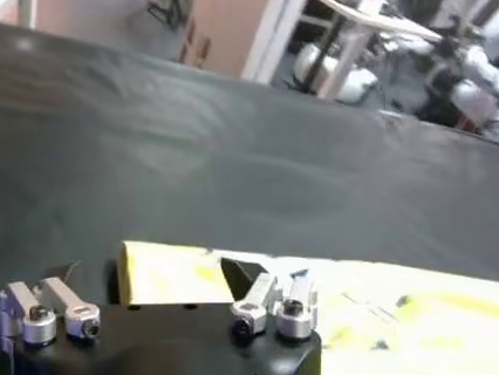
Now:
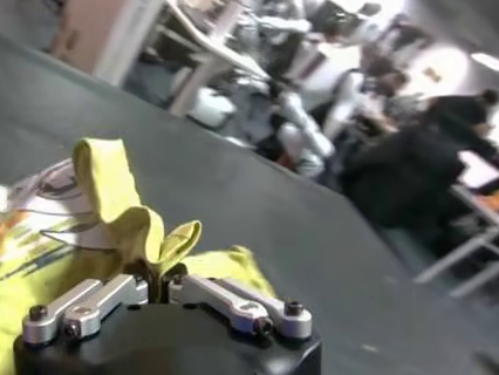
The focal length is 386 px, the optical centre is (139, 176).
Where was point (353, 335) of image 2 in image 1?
out of view
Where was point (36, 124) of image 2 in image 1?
[283, 158]
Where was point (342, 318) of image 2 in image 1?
out of view
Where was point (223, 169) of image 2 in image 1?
[467, 165]
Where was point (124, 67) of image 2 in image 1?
[273, 64]
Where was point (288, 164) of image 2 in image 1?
[471, 129]
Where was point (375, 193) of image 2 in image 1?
out of view
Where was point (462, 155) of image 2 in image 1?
out of view
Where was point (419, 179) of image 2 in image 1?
out of view
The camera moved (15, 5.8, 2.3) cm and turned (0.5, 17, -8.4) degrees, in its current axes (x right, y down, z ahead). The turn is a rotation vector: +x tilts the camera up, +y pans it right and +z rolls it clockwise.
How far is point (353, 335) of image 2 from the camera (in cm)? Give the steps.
Match in image 1: out of view, so can't triangulate
Depth by eye ~ 47.7 cm
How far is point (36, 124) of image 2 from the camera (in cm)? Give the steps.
Match in image 1: (283, 158)
Lens distortion: small
With the camera's turn undone = (283, 158) rotated by (-0.5, -17, 8.4) degrees = (163, 174)
Parallax in x = 163 - 36 = 127 px
Pixels from centre = 163 - 139 = 24 px
Depth = (focal length * move right - pixels from centre * move ahead) / parallax = (386 * 15 - 24 * 2.3) / 127 = (5790 - 55.2) / 127 = 5734.8 / 127 = 45.2 cm
